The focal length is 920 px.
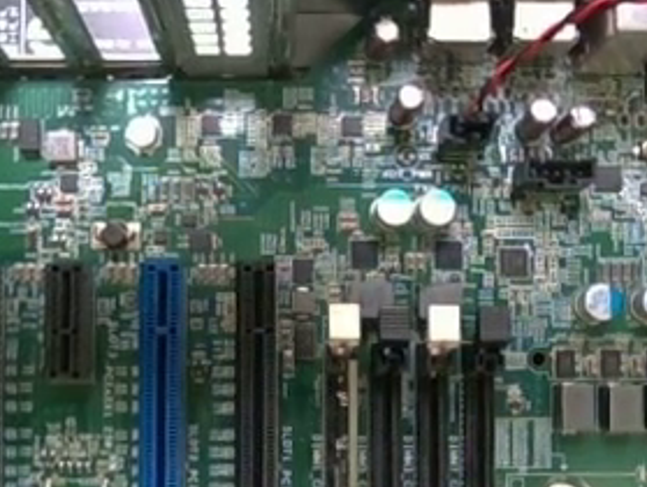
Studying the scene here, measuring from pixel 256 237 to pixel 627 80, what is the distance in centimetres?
9.3

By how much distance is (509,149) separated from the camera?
0.212m

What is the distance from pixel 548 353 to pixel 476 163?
0.046m

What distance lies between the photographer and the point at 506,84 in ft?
0.700

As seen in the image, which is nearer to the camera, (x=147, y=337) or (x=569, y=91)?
(x=147, y=337)

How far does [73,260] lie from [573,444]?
0.389 ft

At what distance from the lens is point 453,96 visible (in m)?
0.213

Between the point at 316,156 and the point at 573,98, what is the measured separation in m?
0.060

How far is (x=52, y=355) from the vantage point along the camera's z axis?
0.193m

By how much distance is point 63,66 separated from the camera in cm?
20.3

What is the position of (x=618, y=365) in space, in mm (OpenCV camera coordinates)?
(66, 28, 205)

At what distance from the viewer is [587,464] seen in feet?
0.665

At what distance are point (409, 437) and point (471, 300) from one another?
34 mm

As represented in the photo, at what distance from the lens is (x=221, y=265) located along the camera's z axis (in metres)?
0.205

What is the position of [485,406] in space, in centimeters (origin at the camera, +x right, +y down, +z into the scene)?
(3.6, 3.6, 20.0)

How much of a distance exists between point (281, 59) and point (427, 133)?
37 millimetres

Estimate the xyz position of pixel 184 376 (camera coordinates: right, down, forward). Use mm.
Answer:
(-31, 30, 199)

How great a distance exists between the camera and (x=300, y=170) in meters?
0.209

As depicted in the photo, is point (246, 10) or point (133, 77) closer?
point (246, 10)

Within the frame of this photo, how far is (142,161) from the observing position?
20.8 centimetres

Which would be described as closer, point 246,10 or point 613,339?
point 246,10
